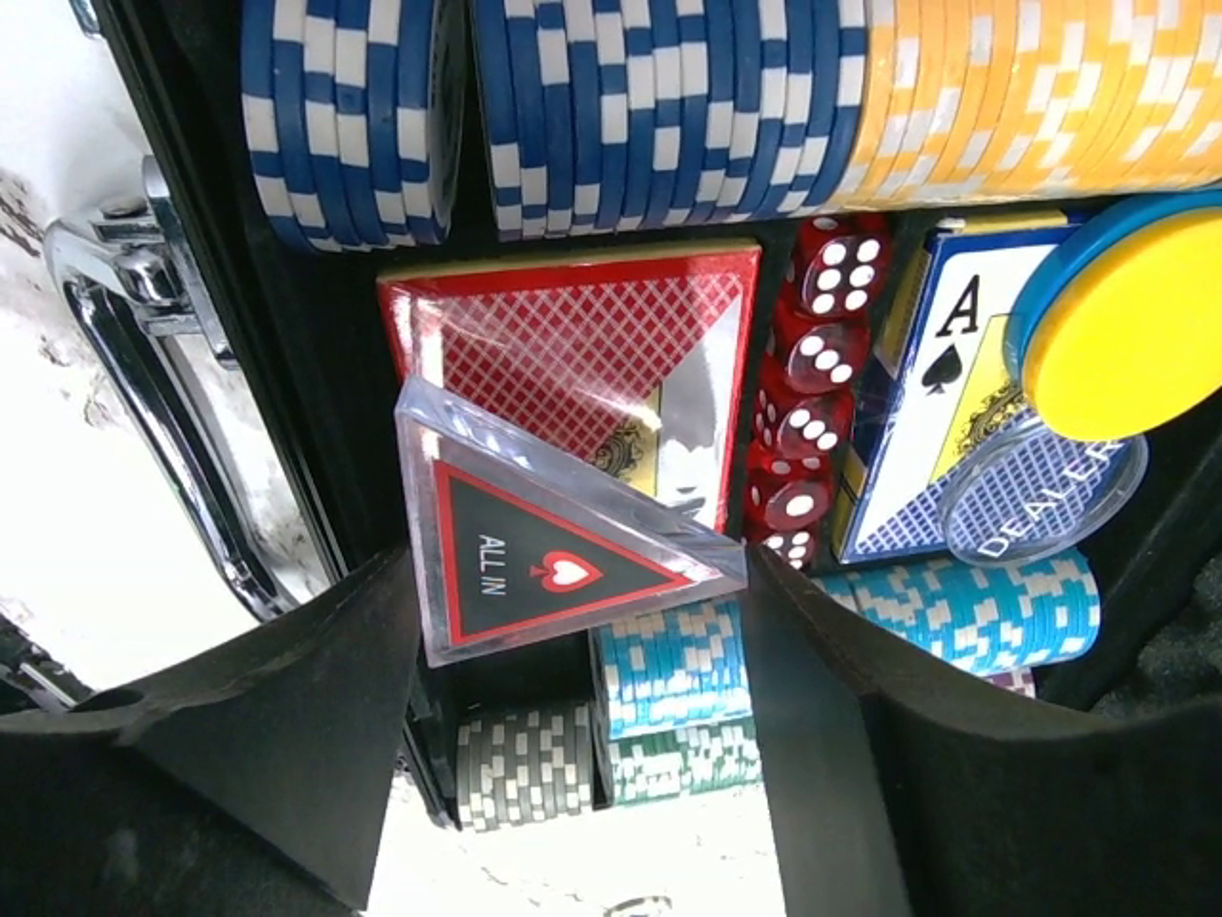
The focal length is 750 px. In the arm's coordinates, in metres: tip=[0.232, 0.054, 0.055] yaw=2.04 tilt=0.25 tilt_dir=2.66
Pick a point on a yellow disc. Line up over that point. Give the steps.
Yellow disc: pixel (1127, 348)
Spot straight below the gripper: (584, 561)
Offset right in the picture ≈ 0.107 m
Offset up in the picture ≈ 0.034 m
Picture right, in the arm's axes = (cos(yaw), sin(yaw)) = (cos(2.04), sin(2.04)) = (-0.452, 0.892)
Picture up, in the arm's axes = (-sin(yaw), cos(yaw)) = (-0.892, -0.452)
Move = offset right × picture right + offset up × picture up = 0.107 × (-0.452, 0.892) + 0.034 × (-0.892, -0.452) = (-0.079, 0.080) m
New position = tip + move = (0.232, 0.054) + (-0.079, 0.080) = (0.153, 0.134) m
Distance to move = √((-0.079)² + 0.080²) = 0.112 m
Already lined up (within 0.02 m)? 0.112 ≥ 0.02, so no
